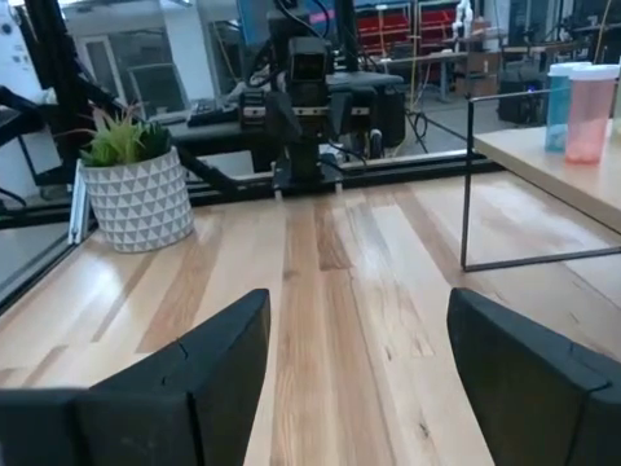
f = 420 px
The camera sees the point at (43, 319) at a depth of 0.462 metres.
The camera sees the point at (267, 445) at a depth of 0.280 metres.
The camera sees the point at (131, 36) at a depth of 3.149 metres.
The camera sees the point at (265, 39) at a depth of 0.618 metres.
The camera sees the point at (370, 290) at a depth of 0.436 metres.
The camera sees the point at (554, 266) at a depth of 0.433 metres.
